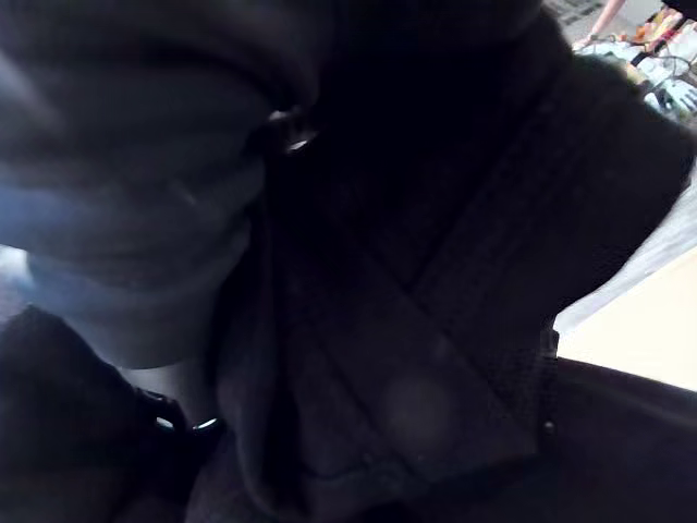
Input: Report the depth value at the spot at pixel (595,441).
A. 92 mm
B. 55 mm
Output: A.
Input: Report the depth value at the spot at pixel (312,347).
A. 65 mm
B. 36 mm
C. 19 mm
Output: A.
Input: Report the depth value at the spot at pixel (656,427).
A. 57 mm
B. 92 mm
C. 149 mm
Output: B.
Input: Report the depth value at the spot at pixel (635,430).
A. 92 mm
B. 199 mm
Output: A.
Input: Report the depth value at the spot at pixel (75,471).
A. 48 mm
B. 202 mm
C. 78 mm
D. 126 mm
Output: C.
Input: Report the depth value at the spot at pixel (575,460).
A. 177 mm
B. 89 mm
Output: B.
